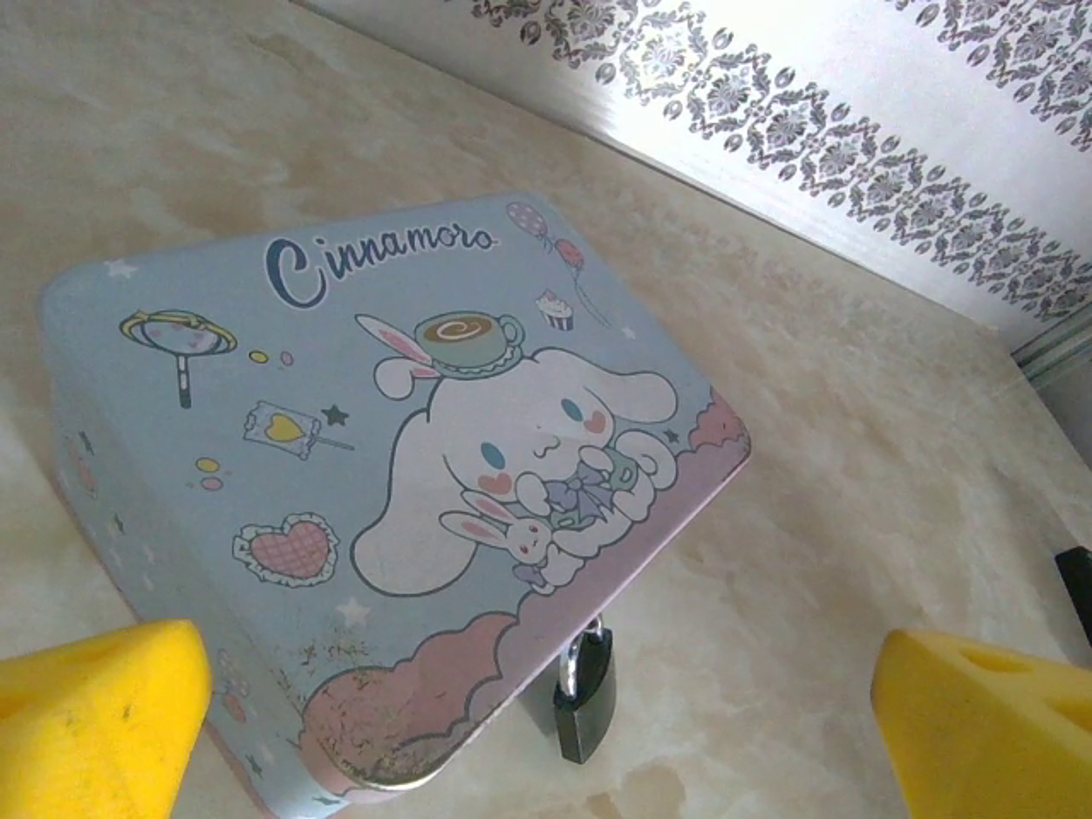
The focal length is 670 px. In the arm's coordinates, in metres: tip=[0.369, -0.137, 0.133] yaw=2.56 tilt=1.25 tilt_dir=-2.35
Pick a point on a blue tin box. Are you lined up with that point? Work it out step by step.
Blue tin box: pixel (343, 444)
Where the gripper would land, going straight down: (415, 741)
Error right in the picture ≈ -0.026 m
Error up in the picture ≈ 0.058 m
Picture right, in the arm's axes = (cos(yaw), sin(yaw)) = (cos(2.56), sin(2.56)) = (-0.836, 0.549)
Picture up, in the arm's axes = (-sin(yaw), cos(yaw)) = (-0.549, -0.836)
Move = error right × picture right + error up × picture up = -0.026 × (-0.836, 0.549) + 0.058 × (-0.549, -0.836) = (-0.010, -0.063) m
New position = tip + move = (0.369, -0.137) + (-0.010, -0.063) = (0.359, -0.200) m
Distance to move = √((-0.010)² + (-0.063)²) = 0.064 m
Lined up (within 0.02 m)? 0.064 ≥ 0.02, so no
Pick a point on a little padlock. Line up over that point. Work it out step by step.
Little padlock: pixel (584, 700)
Where the gripper would land, going straight down: (415, 741)
Error right in the picture ≈ 0.068 m
Error up in the picture ≈ 0.033 m
Picture right, in the arm's axes = (cos(yaw), sin(yaw)) = (cos(2.56), sin(2.56)) = (-0.836, 0.549)
Picture up, in the arm's axes = (-sin(yaw), cos(yaw)) = (-0.549, -0.836)
Move = error right × picture right + error up × picture up = 0.068 × (-0.836, 0.549) + 0.033 × (-0.549, -0.836) = (-0.075, 0.010) m
New position = tip + move = (0.369, -0.137) + (-0.075, 0.010) = (0.294, -0.127) m
Distance to move = √((-0.075)² + 0.010²) = 0.076 m
Lined up already (within 0.02 m)? 0.076 ≥ 0.02, so no
